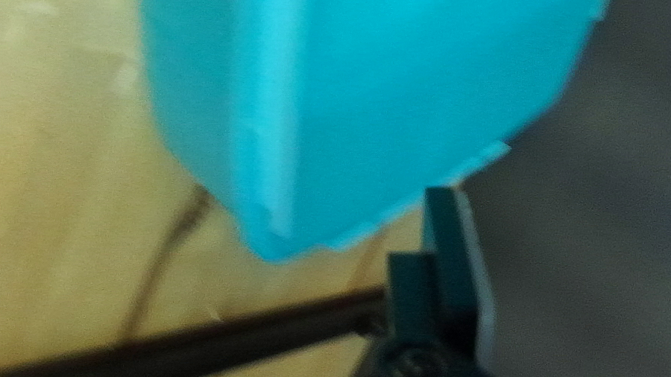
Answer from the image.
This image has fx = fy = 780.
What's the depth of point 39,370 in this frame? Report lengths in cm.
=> That's 33 centimeters.
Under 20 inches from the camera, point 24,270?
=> yep
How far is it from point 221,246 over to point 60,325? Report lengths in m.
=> It comes to 0.08 meters.
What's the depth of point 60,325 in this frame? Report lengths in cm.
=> About 33 centimeters.
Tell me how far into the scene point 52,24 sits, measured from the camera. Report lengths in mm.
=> Looks like 248 millimeters.
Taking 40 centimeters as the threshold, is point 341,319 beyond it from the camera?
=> yep
